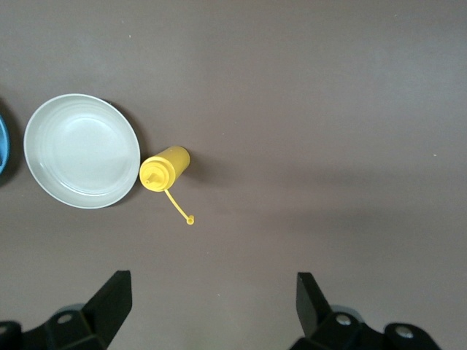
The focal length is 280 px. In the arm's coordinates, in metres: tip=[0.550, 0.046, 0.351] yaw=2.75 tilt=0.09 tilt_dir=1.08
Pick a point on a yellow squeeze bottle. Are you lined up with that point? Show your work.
Yellow squeeze bottle: at (163, 168)
Spot straight below the gripper: (228, 169)
Offset right in the picture ≈ -0.080 m
Offset up in the picture ≈ 0.029 m
Picture right, in the arm's axes = (cos(yaw), sin(yaw)) = (cos(2.75), sin(2.75)) = (-0.924, 0.382)
Picture up, in the arm's axes = (-sin(yaw), cos(yaw)) = (-0.382, -0.924)
Move = offset right × picture right + offset up × picture up = -0.080 × (-0.924, 0.382) + 0.029 × (-0.382, -0.924) = (0.063, -0.057) m
Goal = tip + move = (0.550, 0.046) + (0.063, -0.057) = (0.613, -0.011) m
Length of the move = √(0.063² + (-0.057)²) = 0.085 m
Lined up (within 0.02 m)? 0.085 ≥ 0.02, so no
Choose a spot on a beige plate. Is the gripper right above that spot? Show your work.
Beige plate: at (82, 152)
Spot straight below the gripper: (228, 169)
Offset right in the picture ≈ -0.261 m
Offset up in the picture ≈ 0.036 m
Picture right, in the arm's axes = (cos(yaw), sin(yaw)) = (cos(2.75), sin(2.75)) = (-0.924, 0.382)
Picture up, in the arm's axes = (-sin(yaw), cos(yaw)) = (-0.382, -0.924)
Move = offset right × picture right + offset up × picture up = -0.261 × (-0.924, 0.382) + 0.036 × (-0.382, -0.924) = (0.227, -0.133) m
Goal = tip + move = (0.550, 0.046) + (0.227, -0.133) = (0.777, -0.087) m
Length of the move = √(0.227² + (-0.133)²) = 0.263 m
Lined up (within 0.02 m)? 0.263 ≥ 0.02, so no
